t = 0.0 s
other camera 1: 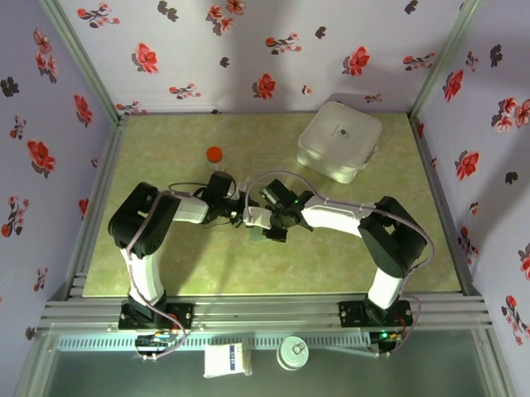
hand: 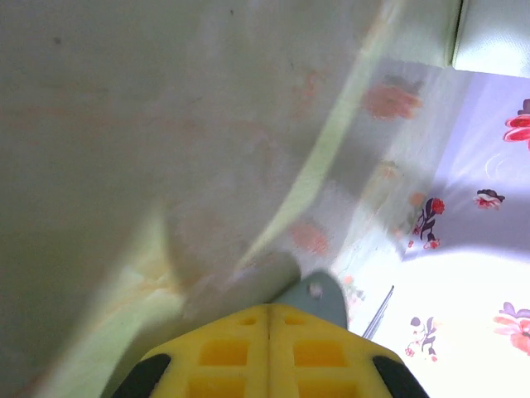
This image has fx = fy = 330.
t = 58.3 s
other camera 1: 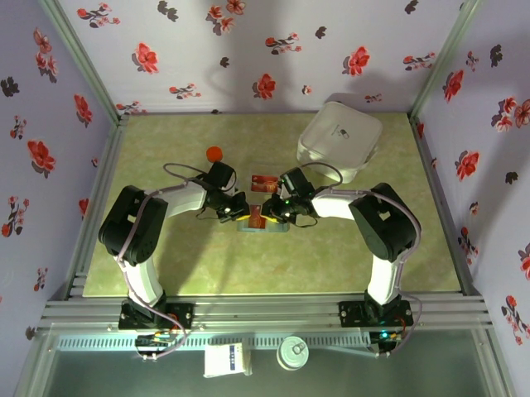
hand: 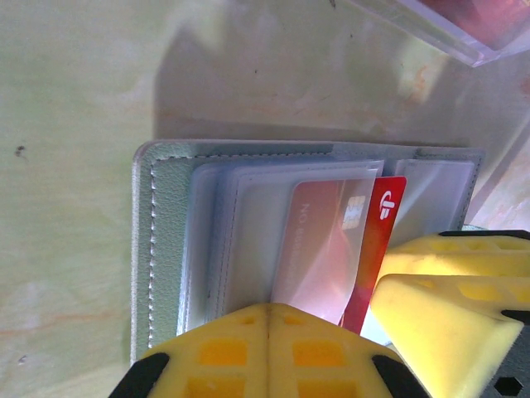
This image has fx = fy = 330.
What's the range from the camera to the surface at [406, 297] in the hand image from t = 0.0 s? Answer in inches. 26.9 in
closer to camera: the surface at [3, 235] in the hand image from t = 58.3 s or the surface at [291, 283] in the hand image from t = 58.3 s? the surface at [3, 235] in the hand image from t = 58.3 s
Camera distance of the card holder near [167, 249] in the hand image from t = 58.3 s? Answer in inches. 3.0 in
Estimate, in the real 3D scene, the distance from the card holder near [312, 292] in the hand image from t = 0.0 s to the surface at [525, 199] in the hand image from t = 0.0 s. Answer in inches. 23.5 in
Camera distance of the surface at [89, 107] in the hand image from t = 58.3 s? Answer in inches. 2.4 in
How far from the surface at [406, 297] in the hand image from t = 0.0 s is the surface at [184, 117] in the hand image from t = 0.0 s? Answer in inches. 28.8 in
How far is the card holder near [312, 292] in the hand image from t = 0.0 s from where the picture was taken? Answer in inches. 5.1 in
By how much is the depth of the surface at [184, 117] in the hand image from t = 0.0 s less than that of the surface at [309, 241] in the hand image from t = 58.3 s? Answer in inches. 1.4 in
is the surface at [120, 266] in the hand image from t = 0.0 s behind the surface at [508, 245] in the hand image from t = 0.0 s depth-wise no
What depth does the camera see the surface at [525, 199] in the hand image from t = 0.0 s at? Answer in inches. 21.6 in
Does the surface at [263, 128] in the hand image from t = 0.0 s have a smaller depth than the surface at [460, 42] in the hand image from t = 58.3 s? yes
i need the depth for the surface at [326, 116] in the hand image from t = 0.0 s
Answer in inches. 4.4 in
